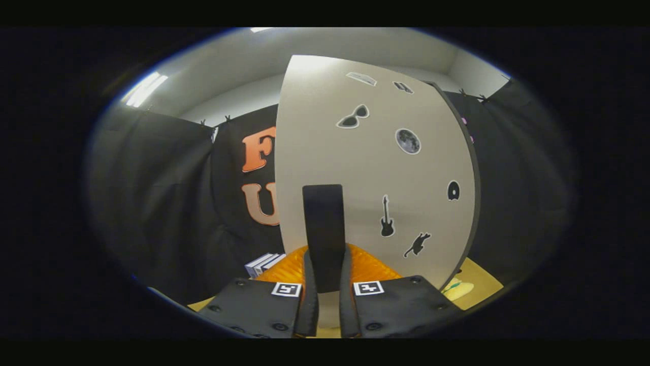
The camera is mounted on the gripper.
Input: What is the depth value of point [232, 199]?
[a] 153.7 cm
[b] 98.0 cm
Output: b
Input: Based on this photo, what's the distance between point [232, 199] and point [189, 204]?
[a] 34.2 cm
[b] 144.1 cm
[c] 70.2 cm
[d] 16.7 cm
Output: a
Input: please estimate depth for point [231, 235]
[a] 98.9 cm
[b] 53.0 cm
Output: a
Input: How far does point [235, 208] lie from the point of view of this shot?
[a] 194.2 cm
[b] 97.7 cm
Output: b
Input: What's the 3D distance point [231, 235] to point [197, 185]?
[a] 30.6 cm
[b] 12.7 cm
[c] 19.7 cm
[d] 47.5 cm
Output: d
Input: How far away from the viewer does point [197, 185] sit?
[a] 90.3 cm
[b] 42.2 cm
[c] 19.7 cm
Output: a
